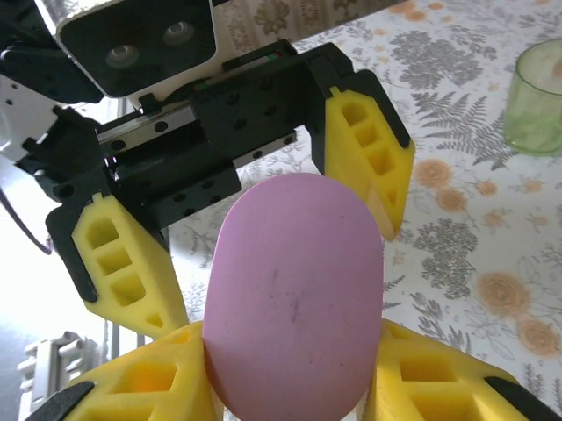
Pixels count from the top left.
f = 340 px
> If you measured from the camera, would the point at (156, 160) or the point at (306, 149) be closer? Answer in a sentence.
The nearer to the camera, of the point at (156, 160) and the point at (306, 149), is the point at (156, 160).
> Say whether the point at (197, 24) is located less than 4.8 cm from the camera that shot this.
no
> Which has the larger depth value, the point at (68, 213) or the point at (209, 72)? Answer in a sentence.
Comparing the point at (68, 213) with the point at (209, 72), the object at greater depth is the point at (209, 72).
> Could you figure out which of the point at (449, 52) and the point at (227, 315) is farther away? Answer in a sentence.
Of the two, the point at (449, 52) and the point at (227, 315), the farther is the point at (449, 52).
